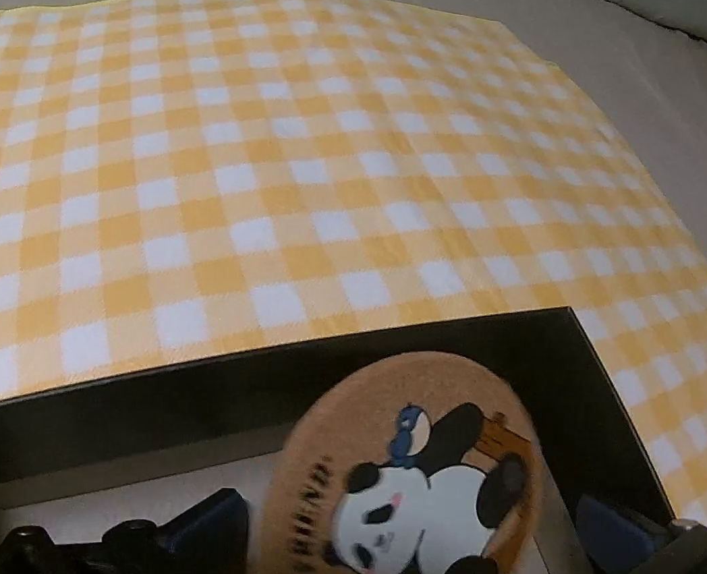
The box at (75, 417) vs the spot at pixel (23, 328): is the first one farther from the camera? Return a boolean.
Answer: false
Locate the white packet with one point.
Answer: no white packet in view
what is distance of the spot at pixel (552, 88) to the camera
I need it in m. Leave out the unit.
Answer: 0.437
